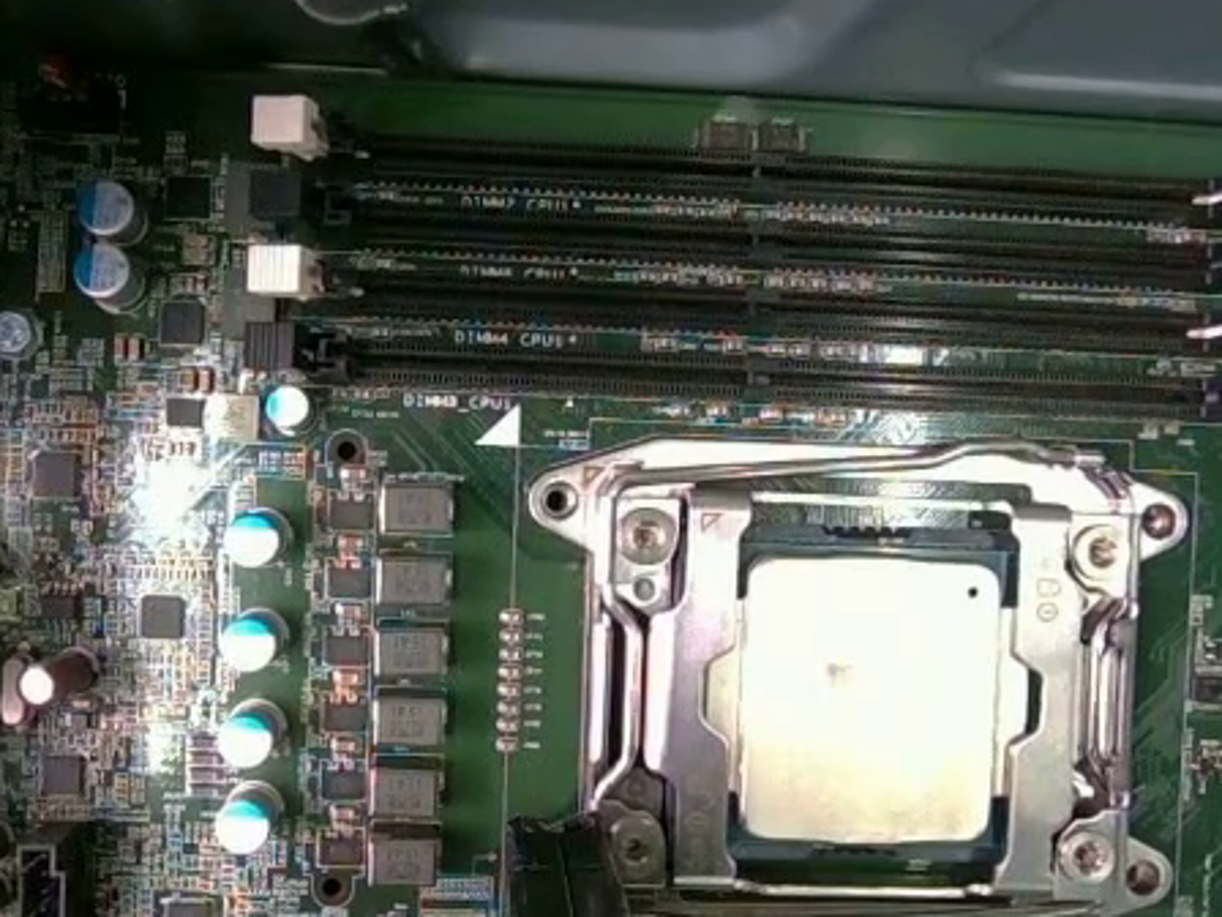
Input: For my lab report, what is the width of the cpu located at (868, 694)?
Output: 0.044 meters
